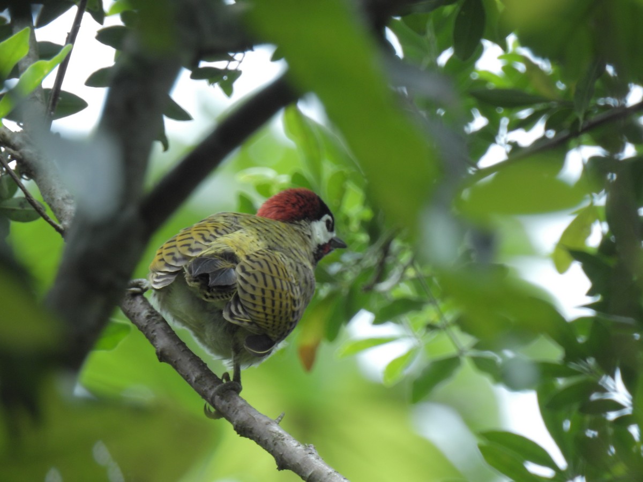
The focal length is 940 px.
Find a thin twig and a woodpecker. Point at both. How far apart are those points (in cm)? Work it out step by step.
Thin twig: pixel (440, 313), depth ~ 45.8 cm
Woodpecker: pixel (245, 274), depth ~ 43.8 cm
Gap in the image plane ~ 9.6 cm
Depth gap = 45.8 - 43.8 = 2.0 cm
Straight-line distance = sqrt(gap in the image plane**2 + depth gap**2) = sqrt(9.6**2 + 2.0**2) = 9.8 cm
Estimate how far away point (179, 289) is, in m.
0.460
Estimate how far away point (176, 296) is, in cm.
46.1
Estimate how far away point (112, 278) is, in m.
0.197
